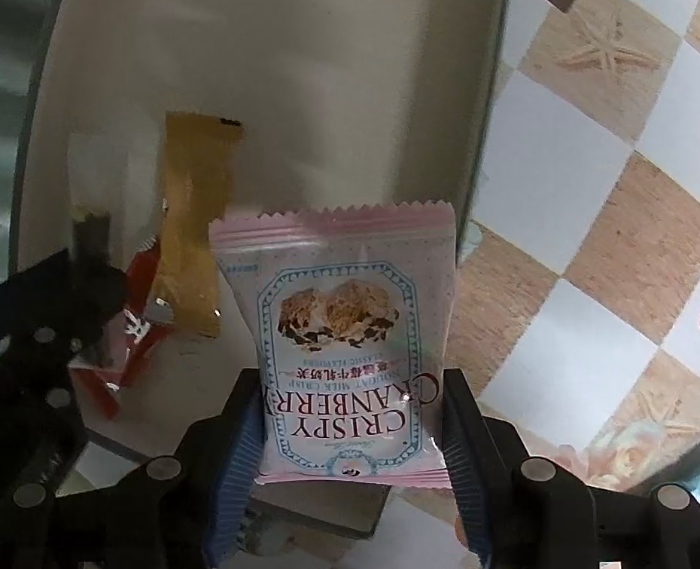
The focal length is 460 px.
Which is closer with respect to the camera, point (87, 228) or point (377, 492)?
point (87, 228)

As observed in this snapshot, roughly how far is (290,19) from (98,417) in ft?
0.737

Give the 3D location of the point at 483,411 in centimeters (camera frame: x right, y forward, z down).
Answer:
(6.1, 20.2, 5.9)

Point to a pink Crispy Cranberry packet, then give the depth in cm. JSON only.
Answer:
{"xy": [341, 319], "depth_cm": 10.3}

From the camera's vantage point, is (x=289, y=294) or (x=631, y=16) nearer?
(x=289, y=294)

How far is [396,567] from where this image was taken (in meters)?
0.226

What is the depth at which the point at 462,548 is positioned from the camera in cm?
21.7

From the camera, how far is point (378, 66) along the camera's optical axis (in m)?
0.178

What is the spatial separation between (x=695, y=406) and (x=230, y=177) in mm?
250

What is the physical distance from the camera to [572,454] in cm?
19.7

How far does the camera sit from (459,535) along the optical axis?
0.215m

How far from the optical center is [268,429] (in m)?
0.107

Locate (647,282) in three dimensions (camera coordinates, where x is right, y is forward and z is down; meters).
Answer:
(0.134, 0.178, 0.001)

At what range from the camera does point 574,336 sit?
0.188 metres

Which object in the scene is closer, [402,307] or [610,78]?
[402,307]

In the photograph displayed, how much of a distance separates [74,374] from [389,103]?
0.224 meters

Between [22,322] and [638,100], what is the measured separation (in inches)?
10.01

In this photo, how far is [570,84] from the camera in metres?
0.171
